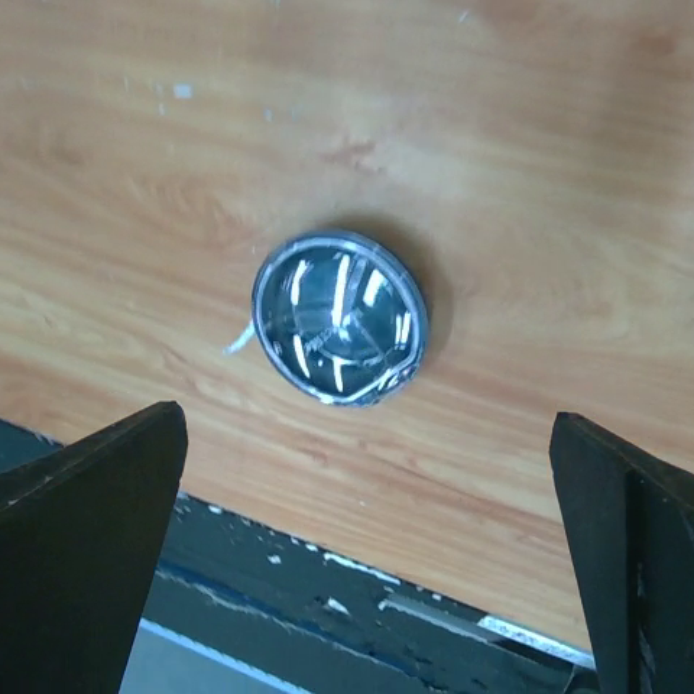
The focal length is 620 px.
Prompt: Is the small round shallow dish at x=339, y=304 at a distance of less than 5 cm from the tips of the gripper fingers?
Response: No.

